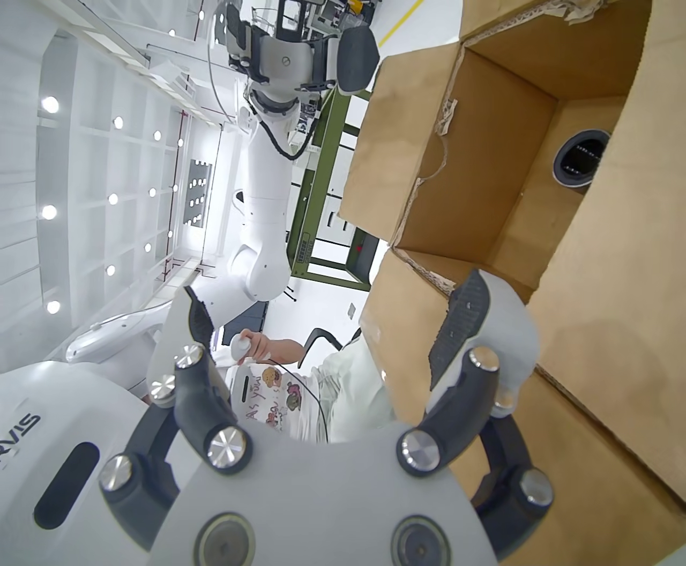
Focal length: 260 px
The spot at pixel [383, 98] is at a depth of 313 millimeters.
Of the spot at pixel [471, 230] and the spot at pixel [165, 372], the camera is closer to the spot at pixel [165, 372].
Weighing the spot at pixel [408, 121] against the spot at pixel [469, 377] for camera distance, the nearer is the spot at pixel [469, 377].
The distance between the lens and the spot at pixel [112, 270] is 5080 millimeters.
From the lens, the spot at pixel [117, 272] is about 5219 millimeters away.
